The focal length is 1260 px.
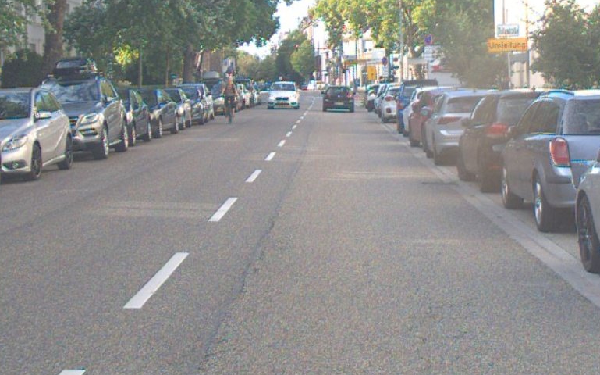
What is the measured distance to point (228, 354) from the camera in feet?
24.0

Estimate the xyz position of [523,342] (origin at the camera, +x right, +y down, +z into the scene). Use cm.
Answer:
(136, 89, 769)

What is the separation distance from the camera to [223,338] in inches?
304

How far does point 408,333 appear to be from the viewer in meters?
8.05

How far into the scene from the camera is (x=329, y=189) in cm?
1945

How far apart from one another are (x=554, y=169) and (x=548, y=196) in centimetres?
32

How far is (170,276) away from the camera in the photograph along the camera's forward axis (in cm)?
1022

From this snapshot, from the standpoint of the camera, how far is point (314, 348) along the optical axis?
748 cm

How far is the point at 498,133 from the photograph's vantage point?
18560 mm

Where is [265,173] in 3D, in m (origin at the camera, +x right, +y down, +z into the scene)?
(-0.61, -0.25, 22.79)

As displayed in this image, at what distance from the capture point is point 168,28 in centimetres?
6766

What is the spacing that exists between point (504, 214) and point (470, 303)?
6.50m

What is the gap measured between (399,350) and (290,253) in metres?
4.42

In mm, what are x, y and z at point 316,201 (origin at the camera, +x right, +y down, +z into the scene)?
(231, 185, 17296)

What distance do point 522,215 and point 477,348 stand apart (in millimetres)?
8082

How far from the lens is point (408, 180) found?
70.2ft
